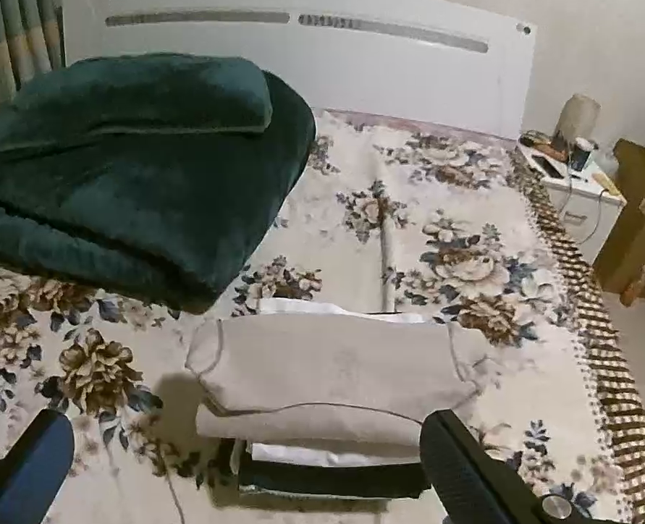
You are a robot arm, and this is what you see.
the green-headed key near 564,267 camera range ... No green-headed key visible.
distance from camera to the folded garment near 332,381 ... 50.2 cm.
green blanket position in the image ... 126,171
